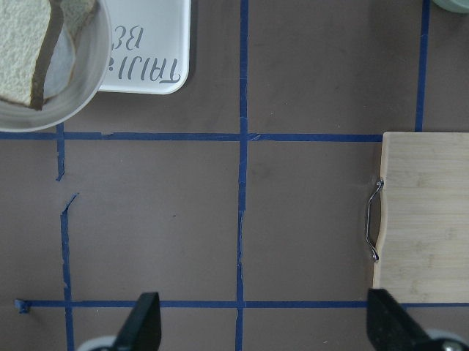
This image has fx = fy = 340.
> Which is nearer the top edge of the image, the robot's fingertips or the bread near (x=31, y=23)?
the bread near (x=31, y=23)
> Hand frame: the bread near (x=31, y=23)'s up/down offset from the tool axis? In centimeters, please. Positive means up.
+17.2
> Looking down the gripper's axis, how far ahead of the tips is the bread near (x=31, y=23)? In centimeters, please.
13.1
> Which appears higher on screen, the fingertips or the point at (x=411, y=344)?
the fingertips
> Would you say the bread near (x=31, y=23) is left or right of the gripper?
left
